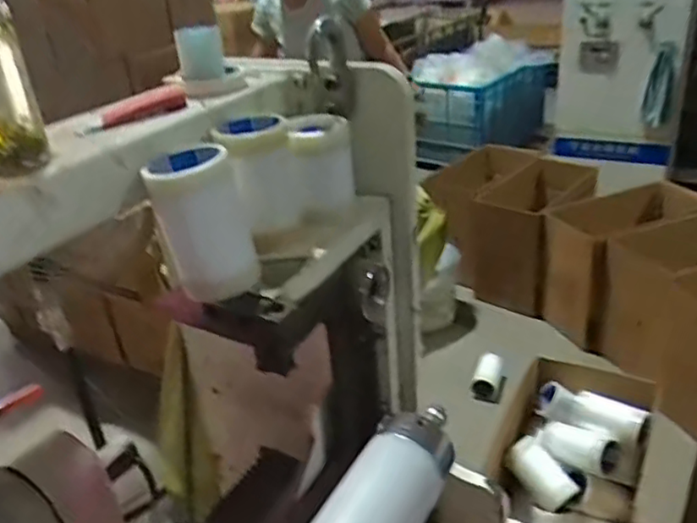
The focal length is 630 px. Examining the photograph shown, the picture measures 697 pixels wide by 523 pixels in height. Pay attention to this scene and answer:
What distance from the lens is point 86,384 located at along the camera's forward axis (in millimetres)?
1757

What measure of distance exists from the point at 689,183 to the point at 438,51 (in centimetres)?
81.5

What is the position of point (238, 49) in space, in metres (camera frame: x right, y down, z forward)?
(-0.329, -0.637, 1.895)

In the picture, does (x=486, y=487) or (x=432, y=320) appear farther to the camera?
(x=432, y=320)

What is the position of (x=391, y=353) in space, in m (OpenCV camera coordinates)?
(0.063, 0.135, 0.926)

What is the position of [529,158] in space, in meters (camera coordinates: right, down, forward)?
(0.553, -0.313, 1.922)

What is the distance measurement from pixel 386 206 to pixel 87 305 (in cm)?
127.6

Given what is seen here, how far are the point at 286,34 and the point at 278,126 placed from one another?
83.3 centimetres

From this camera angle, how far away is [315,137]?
0.72m

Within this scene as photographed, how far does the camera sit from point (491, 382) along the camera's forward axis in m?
1.90

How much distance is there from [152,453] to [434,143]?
1.40m

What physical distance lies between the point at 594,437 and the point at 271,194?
3.144 feet

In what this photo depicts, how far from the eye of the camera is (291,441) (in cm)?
126.5

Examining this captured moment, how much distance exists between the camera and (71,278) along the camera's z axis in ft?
5.75

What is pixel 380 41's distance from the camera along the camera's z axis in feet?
4.42

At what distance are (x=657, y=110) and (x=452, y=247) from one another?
28.01 inches

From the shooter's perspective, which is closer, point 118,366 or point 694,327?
point 694,327

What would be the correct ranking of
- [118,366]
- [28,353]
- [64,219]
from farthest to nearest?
[28,353] → [118,366] → [64,219]

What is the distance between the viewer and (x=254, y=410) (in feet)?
4.06

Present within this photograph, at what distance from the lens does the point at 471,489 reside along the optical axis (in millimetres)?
1044

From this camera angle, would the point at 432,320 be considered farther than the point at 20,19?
Yes

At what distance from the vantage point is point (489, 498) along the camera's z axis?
3.404 feet

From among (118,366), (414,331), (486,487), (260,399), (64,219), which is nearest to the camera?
(64,219)
